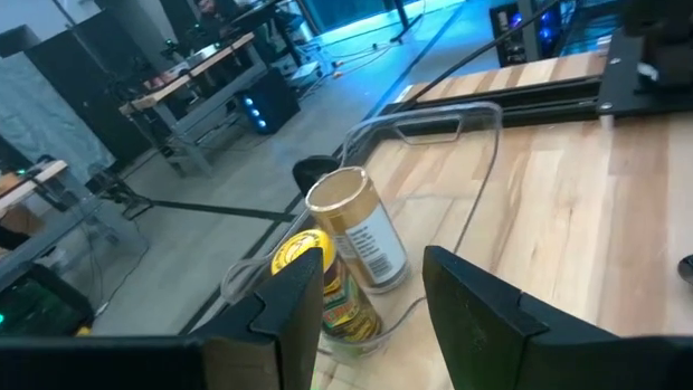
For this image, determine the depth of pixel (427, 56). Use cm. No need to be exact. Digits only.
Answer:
344
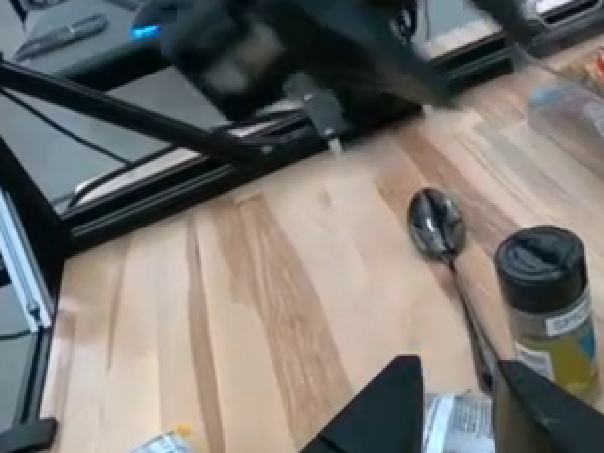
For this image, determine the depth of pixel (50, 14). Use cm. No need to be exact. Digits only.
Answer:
151
